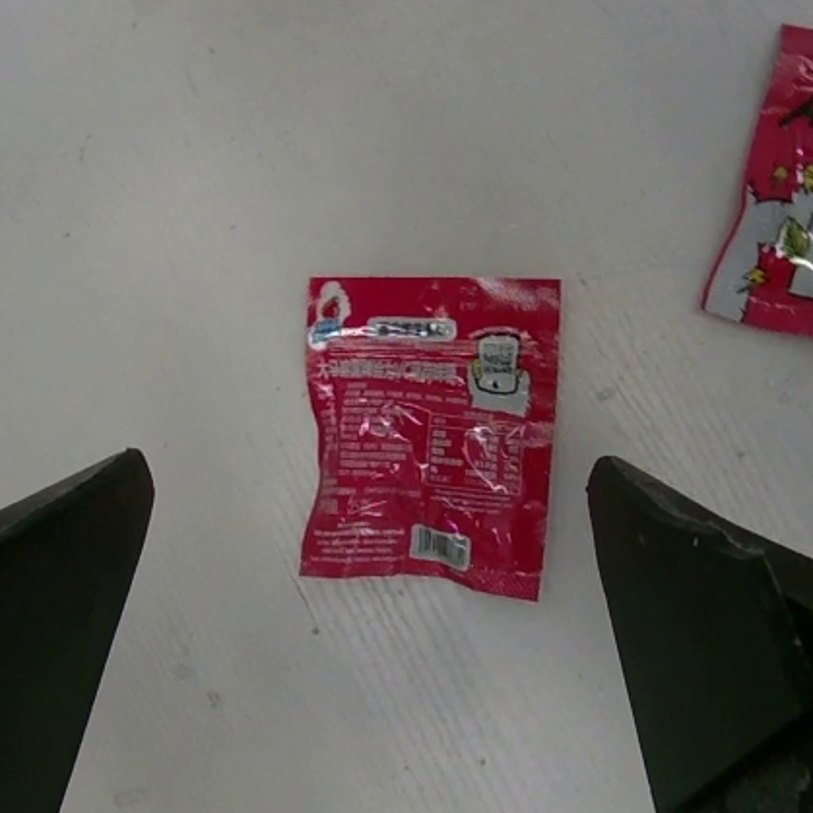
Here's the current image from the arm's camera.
Prompt: Determine whether the red pouch seen at <431, 369> is wider than 5.3 centimetres. Write 1 for yes and 0 for no.
Response: 1

